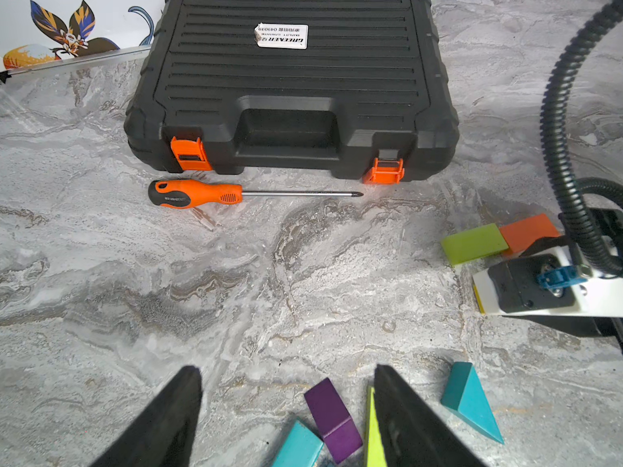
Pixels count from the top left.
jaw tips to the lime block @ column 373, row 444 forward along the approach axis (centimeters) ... 7
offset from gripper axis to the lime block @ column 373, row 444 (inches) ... 3 to the right; 7 down
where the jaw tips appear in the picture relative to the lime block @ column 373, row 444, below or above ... above
